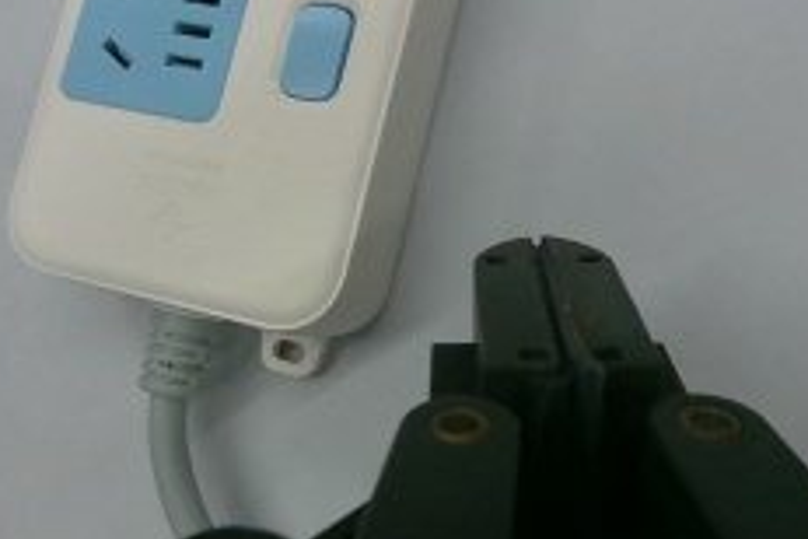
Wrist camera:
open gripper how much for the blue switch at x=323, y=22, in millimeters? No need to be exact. Roughly 11 millimeters.
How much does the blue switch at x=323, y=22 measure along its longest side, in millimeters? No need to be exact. That's around 18 millimeters.
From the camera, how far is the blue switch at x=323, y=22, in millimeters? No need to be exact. It's 137 millimeters away.
